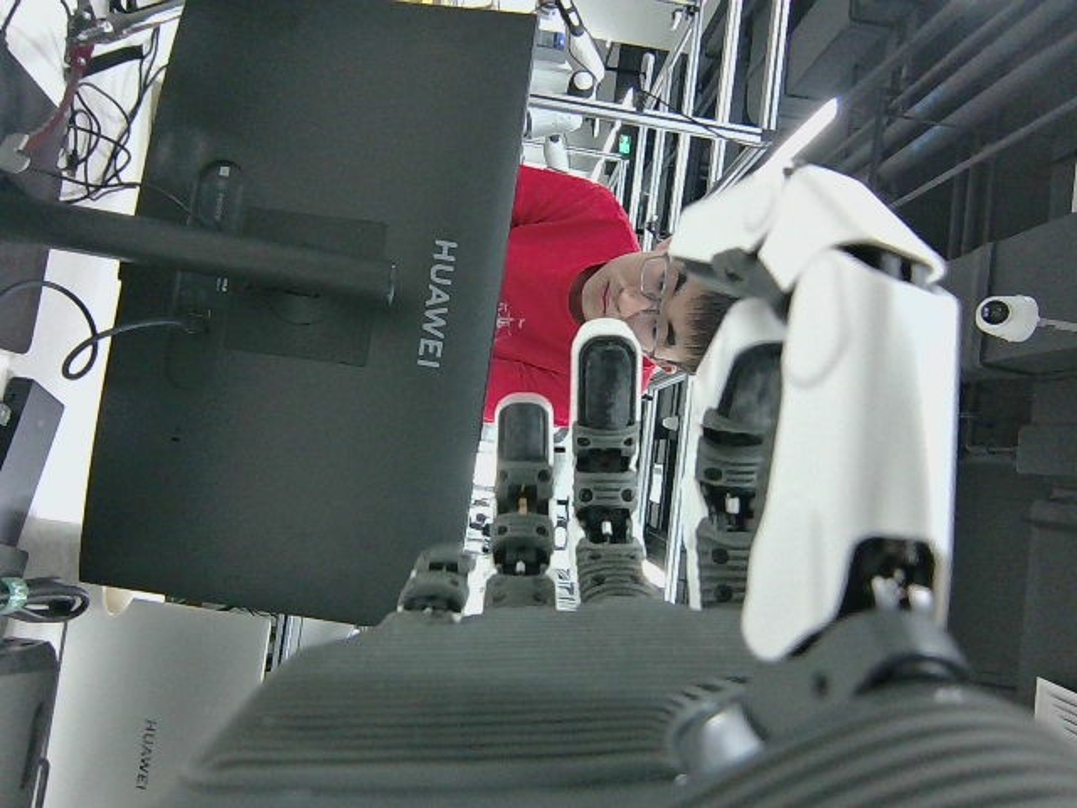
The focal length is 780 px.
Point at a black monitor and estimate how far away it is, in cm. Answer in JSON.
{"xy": [286, 450], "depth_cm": 63.6}
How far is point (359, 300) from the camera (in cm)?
59.0
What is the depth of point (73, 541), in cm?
74.2
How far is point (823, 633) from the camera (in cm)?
9.6
